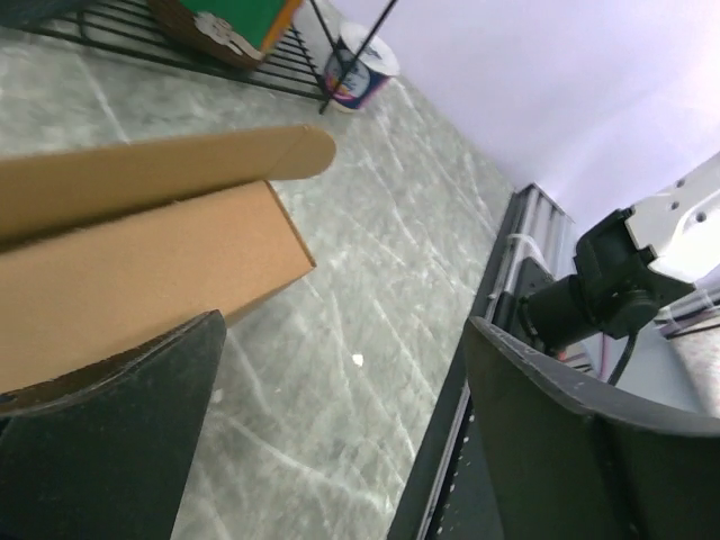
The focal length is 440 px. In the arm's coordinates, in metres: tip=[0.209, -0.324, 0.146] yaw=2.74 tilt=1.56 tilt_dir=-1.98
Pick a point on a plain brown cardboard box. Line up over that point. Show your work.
Plain brown cardboard box: pixel (128, 241)
Where the gripper would land: (212, 433)
Error right in the picture ~ -0.071 m
Error up in the picture ~ 0.030 m
Picture right, in the arm's axes = (cos(yaw), sin(yaw)) = (cos(2.74), sin(2.74)) = (-0.920, 0.391)
Picture up, in the arm's axes = (-sin(yaw), cos(yaw)) = (-0.391, -0.920)
Move = error right * picture right + error up * picture up = -0.071 * (-0.920, 0.391) + 0.030 * (-0.391, -0.920) = (0.054, -0.055) m
Goal = tip + move = (0.209, -0.324) + (0.054, -0.055) = (0.263, -0.379) m
Length of the move = sqrt(0.054**2 + (-0.055)**2) = 0.077 m
Lined up before the move (within 0.02 m)? 0.077 >= 0.02, so no
